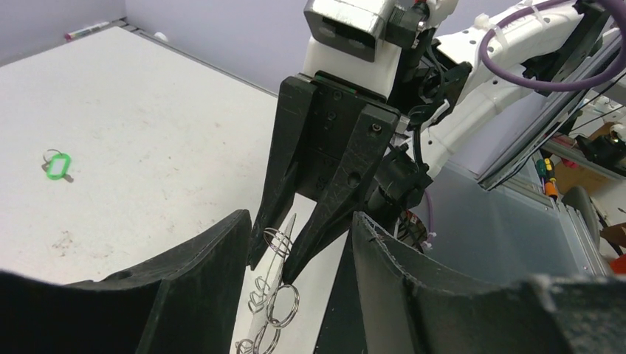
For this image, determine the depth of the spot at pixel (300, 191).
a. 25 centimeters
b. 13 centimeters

a

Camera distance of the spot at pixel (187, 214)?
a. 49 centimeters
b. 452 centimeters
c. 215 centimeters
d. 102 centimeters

a

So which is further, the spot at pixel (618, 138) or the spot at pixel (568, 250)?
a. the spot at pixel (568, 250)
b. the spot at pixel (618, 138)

b

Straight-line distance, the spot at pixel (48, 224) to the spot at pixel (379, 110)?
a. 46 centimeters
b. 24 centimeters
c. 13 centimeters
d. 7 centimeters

a

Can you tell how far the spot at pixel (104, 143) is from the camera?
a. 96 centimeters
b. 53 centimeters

b

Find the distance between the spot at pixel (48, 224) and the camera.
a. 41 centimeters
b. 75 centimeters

a

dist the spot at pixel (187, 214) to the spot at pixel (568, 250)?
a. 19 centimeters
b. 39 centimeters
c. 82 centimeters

c

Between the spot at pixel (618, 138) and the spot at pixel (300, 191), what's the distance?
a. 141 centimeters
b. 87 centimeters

a

